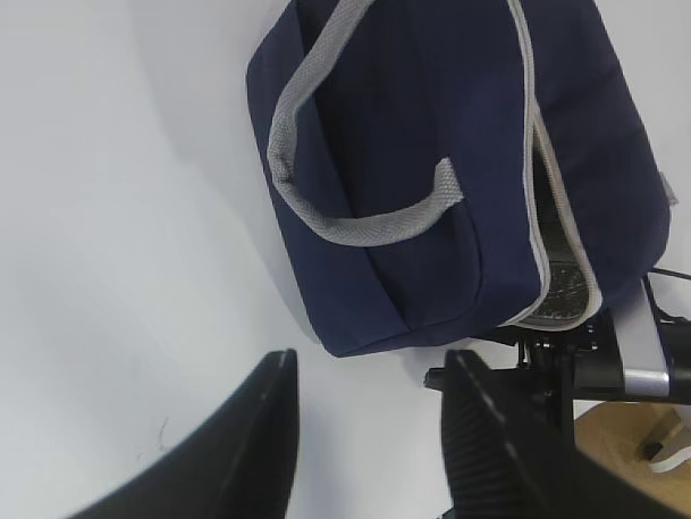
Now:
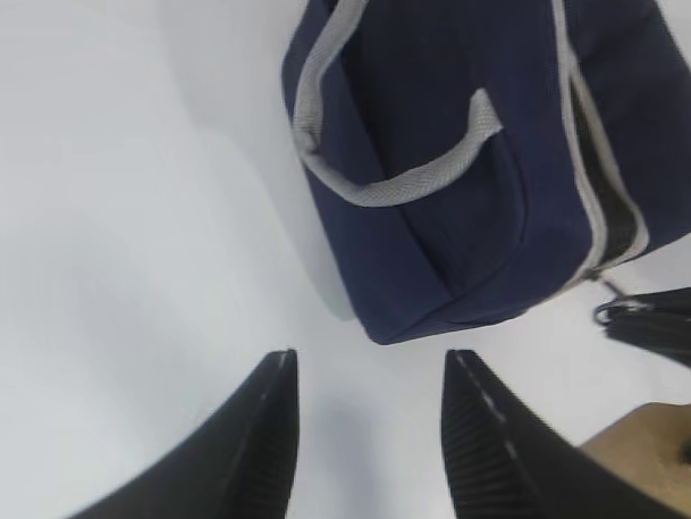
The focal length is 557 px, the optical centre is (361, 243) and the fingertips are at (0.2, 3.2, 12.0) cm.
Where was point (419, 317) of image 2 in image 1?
[375, 339]
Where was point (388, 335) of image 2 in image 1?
[344, 350]
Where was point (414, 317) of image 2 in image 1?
[370, 339]
